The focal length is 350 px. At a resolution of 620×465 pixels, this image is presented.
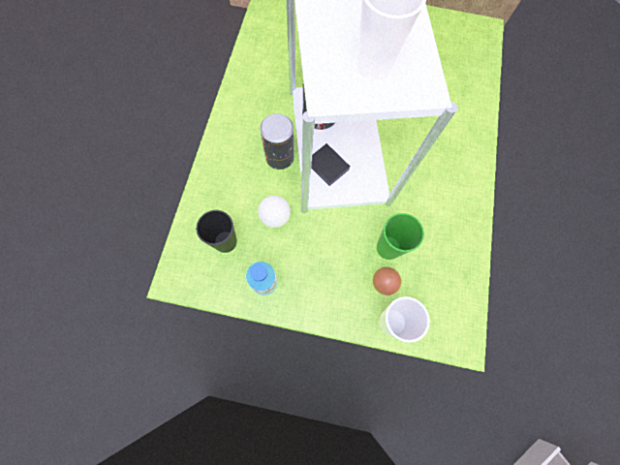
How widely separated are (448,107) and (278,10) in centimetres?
69.2

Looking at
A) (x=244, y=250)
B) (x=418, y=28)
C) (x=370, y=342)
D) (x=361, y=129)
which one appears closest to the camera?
(x=418, y=28)

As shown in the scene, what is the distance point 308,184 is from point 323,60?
0.700 feet

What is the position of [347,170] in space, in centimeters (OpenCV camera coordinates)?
(8.2, -13.7, 76.5)

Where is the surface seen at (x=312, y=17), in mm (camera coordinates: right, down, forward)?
(3, -304, 494)

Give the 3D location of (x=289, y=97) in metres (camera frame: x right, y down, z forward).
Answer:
(-0.051, -0.330, 0.850)

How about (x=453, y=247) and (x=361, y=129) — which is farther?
(x=361, y=129)

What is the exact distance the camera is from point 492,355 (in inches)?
62.07

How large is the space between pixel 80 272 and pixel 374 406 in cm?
146.2

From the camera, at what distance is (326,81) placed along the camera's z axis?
46.2 centimetres

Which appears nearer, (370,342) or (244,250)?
(370,342)

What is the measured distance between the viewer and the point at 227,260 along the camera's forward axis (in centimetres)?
72.6

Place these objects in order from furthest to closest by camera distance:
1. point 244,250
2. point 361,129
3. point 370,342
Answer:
point 361,129, point 244,250, point 370,342

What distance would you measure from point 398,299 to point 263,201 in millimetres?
323

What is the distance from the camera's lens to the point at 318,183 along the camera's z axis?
76.7cm

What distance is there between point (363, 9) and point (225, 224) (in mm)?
455

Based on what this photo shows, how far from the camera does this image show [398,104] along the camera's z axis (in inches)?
17.94

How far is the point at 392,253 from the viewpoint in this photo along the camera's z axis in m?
0.662

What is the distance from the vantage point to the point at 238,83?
857 millimetres

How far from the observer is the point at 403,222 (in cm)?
67.5

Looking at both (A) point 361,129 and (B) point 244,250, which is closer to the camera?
(B) point 244,250

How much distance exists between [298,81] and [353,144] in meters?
0.224

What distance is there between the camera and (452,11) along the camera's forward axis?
950 millimetres
